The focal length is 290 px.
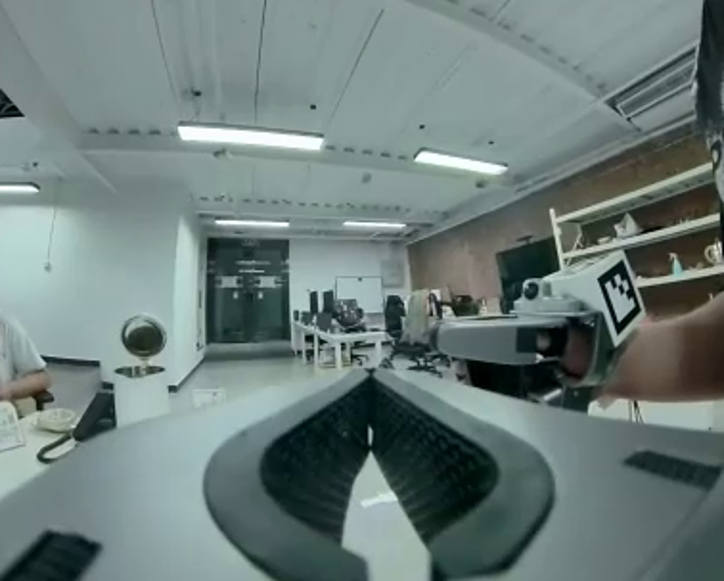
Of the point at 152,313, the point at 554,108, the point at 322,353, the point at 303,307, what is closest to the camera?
the point at 554,108

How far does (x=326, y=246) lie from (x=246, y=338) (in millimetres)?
2289

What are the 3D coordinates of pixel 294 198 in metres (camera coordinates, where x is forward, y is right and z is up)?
(4.584, -1.150, 1.509)

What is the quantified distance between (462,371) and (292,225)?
16.465ft

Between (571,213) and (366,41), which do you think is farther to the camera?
(571,213)

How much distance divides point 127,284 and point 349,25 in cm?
397.5

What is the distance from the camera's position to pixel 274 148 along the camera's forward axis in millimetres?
2826

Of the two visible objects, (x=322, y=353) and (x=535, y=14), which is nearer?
(x=535, y=14)

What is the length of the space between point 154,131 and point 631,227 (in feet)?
16.950

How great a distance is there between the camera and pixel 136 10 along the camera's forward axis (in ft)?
3.277

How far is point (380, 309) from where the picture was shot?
17.881 ft

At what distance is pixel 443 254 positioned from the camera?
5.658m

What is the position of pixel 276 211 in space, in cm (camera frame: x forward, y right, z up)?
(477.7, -149.2, 132.9)

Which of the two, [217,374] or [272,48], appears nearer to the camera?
[272,48]

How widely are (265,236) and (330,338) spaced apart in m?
2.757

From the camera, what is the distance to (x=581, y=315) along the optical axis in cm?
20.1

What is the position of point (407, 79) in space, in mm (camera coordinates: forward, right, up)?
(1966, 374, 1726)

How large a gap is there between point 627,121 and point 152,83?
4666 mm

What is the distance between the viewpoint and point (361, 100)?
2.232 m

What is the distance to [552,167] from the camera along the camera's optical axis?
350.4 centimetres

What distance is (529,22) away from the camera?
1.282m

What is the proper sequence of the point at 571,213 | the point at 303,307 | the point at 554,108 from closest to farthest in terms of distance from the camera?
1. the point at 554,108
2. the point at 571,213
3. the point at 303,307

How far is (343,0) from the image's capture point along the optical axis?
3.977 feet
